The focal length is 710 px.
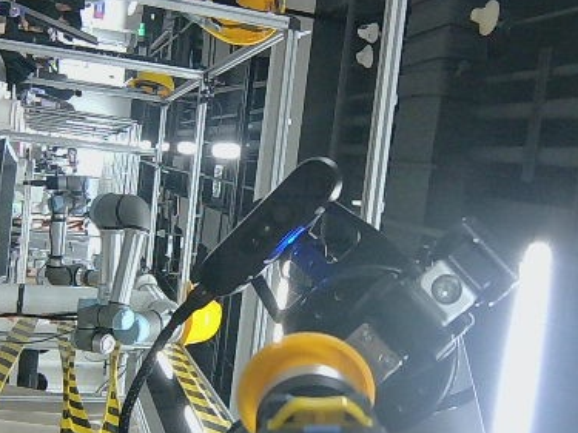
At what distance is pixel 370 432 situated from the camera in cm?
14.2

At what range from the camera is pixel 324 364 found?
0.579 feet

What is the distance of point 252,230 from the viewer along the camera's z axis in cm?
35.4

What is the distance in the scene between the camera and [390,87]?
142.9 centimetres

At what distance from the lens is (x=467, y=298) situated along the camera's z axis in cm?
24.2

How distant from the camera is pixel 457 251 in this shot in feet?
0.822

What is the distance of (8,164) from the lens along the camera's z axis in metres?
1.970

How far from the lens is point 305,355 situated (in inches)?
7.06

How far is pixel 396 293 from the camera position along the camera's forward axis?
263 mm
